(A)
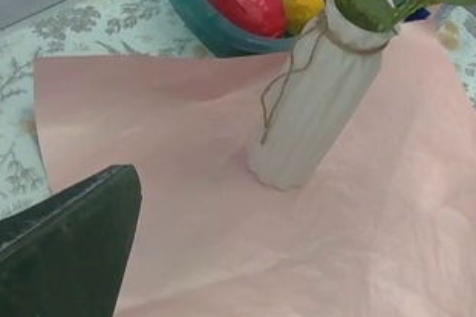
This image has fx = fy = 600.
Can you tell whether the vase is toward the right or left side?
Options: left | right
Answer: right
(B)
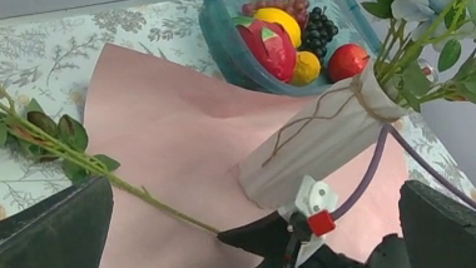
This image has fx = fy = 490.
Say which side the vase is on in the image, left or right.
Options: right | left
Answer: right
